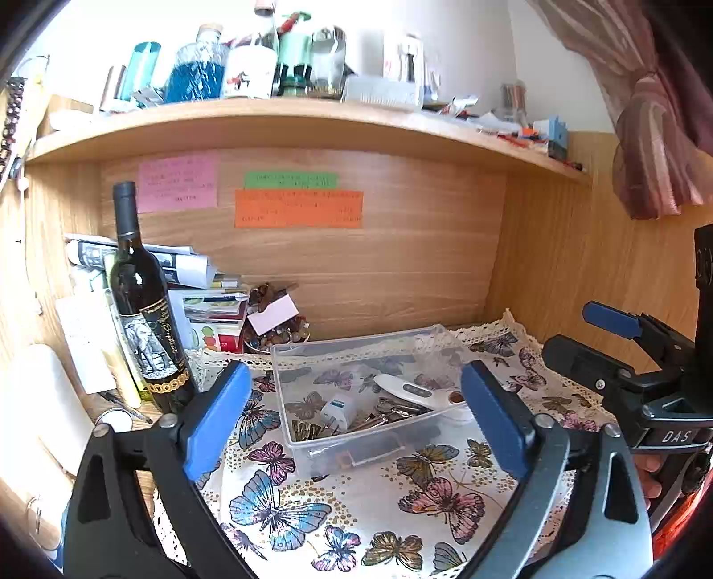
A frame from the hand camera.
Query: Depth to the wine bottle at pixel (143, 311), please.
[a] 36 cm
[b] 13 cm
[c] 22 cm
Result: [c] 22 cm
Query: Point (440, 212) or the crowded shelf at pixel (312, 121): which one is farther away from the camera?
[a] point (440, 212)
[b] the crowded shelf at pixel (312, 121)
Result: [a] point (440, 212)
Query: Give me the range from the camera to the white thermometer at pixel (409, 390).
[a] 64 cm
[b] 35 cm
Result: [b] 35 cm
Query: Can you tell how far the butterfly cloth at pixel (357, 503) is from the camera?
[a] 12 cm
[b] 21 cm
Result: [b] 21 cm
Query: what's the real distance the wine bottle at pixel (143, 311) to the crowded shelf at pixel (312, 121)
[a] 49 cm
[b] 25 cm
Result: [b] 25 cm
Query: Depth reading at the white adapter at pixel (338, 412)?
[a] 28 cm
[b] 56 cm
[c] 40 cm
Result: [a] 28 cm
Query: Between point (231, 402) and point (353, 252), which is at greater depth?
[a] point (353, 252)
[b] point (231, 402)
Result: [a] point (353, 252)
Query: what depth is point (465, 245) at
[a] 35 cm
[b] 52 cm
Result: [b] 52 cm
